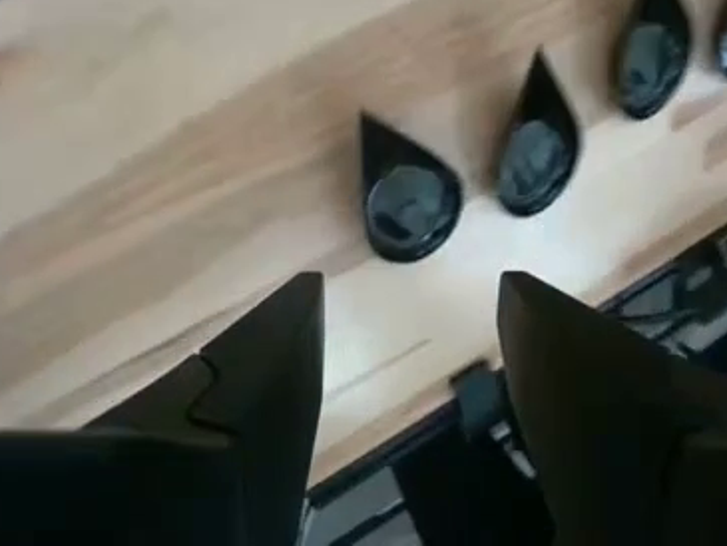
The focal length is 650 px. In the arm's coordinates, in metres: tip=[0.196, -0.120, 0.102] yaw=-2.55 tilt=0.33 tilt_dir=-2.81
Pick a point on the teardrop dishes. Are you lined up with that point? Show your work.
Teardrop dishes: at (532, 152)
Spot straight below the gripper: (255, 81)
Error right in the picture ≈ 0.127 m
Error up in the picture ≈ -0.046 m
Picture right, in the arm's axes = (cos(yaw), sin(yaw)) = (cos(-2.55), sin(-2.55)) = (-0.830, -0.558)
Picture up, in the arm's axes = (-sin(yaw), cos(yaw)) = (0.558, -0.830)
Move = error right * picture right + error up * picture up = 0.127 * (-0.830, -0.558) + (-0.046) * (0.558, -0.830) = (-0.131, -0.033) m
Target = tip + move = (0.196, -0.120) + (-0.131, -0.033) = (0.065, -0.153) m
Length of the move = sqrt((-0.131)^2 + (-0.033)^2) = 0.135 m
Lined up (within 0.02 m)? 0.135 >= 0.02, so no
